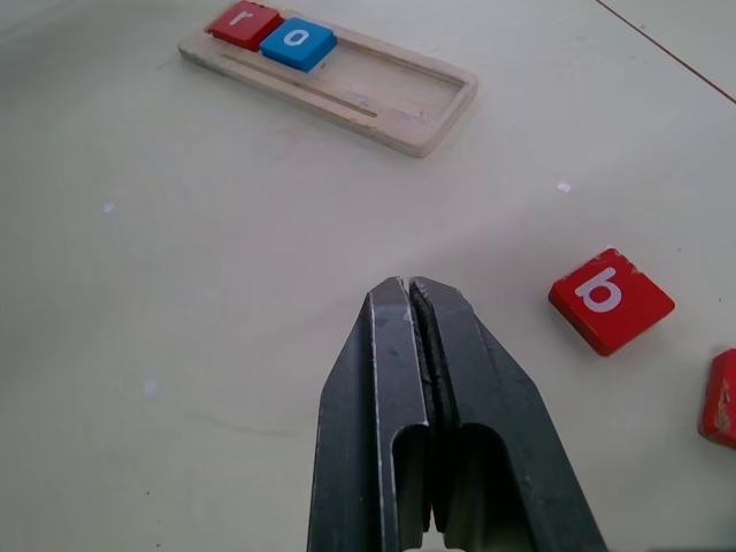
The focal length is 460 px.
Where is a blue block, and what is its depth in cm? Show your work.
Location: (300, 43)
Opposite edges: (273, 33), (325, 54)
Size in the image = √((325 - 273)² + (54 - 33)²) = 56 px
Real size ≈ 3.3 cm
Distance = focal length · real size / size in the image = 460 · 3.3 / 56 = 27.1 cm
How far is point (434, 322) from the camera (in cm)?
7.6
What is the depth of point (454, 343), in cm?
7.1
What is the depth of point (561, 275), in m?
0.180
